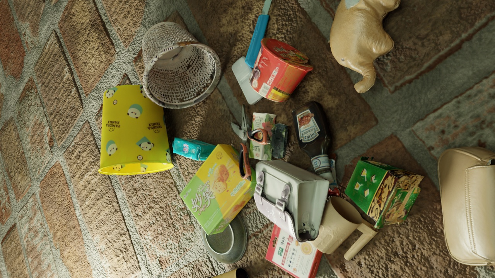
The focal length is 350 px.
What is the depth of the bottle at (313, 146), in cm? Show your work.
Endpoints: (311, 100), (330, 183)
Actual size ≈ 19.9 cm
Apparent size = sqrt((330 - 311)^2 + (183 - 100)^2) = 85 px
Distance from the camera = focal length * actual size / apparent size = 350 * 19.9 / 85 = 81.9 cm
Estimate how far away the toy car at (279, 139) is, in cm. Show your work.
Endpoints: (280, 123), (279, 158)
Actual size ≈ 9.1 cm
Apparent size = sqrt((280 - 279)^2 + (158 - 123)^2) = 35 px
Distance from the camera = focal length * actual size / apparent size = 350 * 9.1 / 35 = 91.0 cm
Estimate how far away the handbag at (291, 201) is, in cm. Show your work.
Endpoints: (297, 166), (297, 241)
Actual size ≈ 17.4 cm
Apparent size = 241 - 166 = 75 px
Distance from the camera = focal length * actual size / apparent size = 350 * 17.4 / 75 = 81.2 cm
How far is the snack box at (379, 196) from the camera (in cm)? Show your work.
Endpoints: (349, 180), (413, 205)
Actual size ≈ 14.1 cm
Apparent size = sqrt((413 - 349)^2 + (205 - 180)^2) = 69 px
Distance from the camera = focal length * actual size / apparent size = 350 * 14.1 / 69 = 71.5 cm
